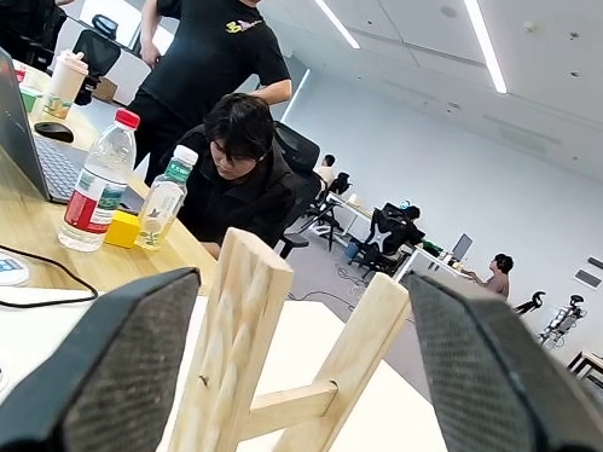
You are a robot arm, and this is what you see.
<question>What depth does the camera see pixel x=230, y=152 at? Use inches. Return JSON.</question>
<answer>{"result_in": 45}</answer>
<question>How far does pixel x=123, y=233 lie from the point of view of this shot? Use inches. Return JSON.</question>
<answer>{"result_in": 26}</answer>
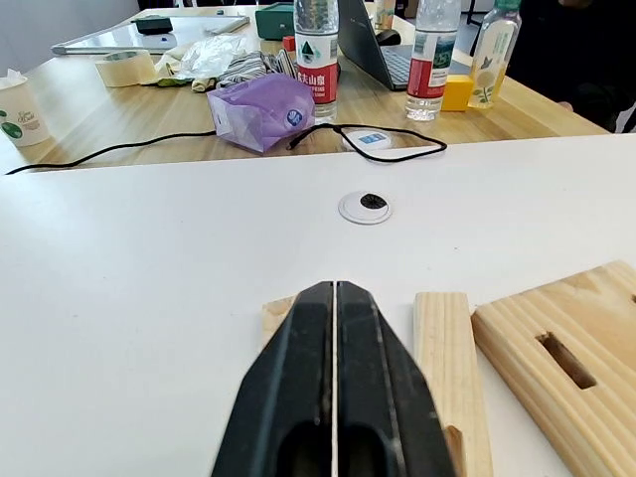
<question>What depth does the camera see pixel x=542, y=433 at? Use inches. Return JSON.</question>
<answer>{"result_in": 7}</answer>
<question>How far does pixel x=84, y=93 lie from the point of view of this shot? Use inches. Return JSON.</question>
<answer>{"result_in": 25}</answer>
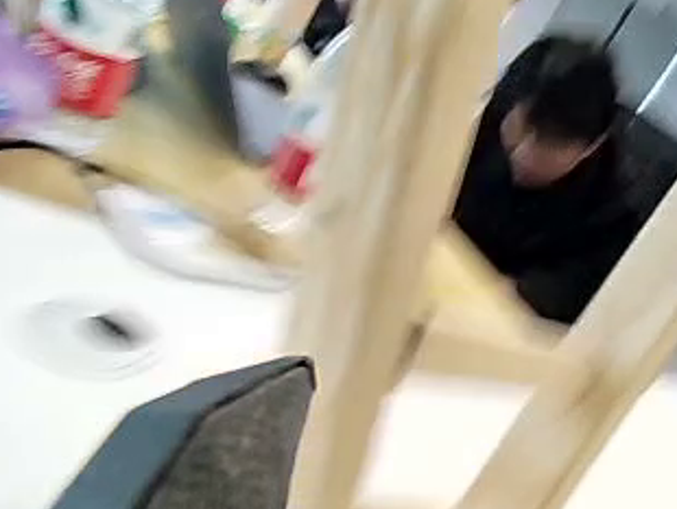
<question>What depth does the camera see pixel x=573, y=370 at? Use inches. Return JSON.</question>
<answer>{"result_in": 10}</answer>
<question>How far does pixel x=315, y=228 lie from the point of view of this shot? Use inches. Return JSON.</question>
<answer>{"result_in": 7}</answer>
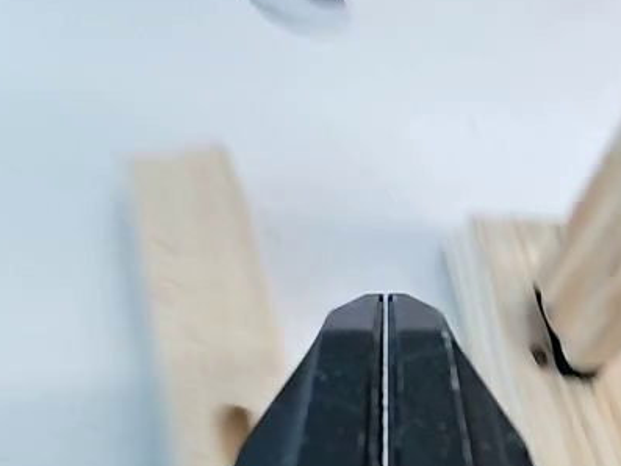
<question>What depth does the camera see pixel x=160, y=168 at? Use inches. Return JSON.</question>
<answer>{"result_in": 7}</answer>
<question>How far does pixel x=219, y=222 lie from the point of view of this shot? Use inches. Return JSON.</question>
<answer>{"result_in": 7}</answer>
